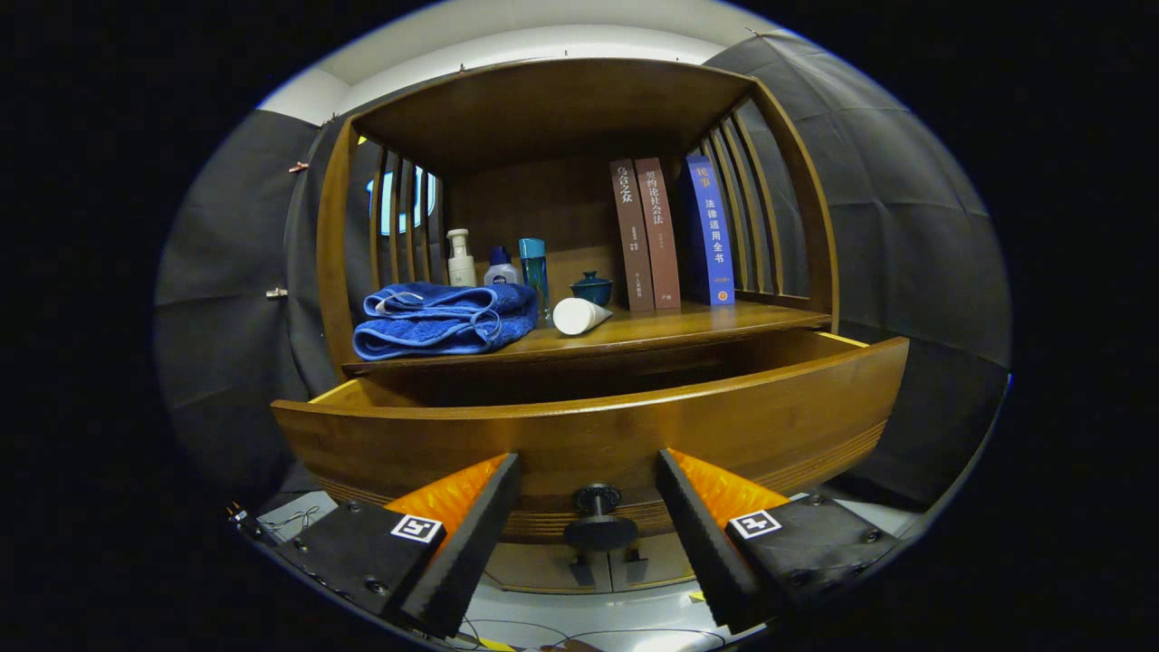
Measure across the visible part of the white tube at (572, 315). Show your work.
Actual span ≈ 4.4 cm
Edges: (554, 307), (596, 326)
Span in the image = √((596 - 554)² + (326 - 307)²) = 46 px
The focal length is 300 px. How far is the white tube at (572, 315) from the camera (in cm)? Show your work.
Depth = focal length · actual span / span in the image = 300 · 4.4 / 46 = 28.7 cm
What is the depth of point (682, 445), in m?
0.14
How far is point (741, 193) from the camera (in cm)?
35.1
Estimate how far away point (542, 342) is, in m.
0.27
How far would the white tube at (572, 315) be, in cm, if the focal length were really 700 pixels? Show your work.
Depth = focal length · actual span / span in the image = 700 · 4.4 / 46 = 67.0 cm
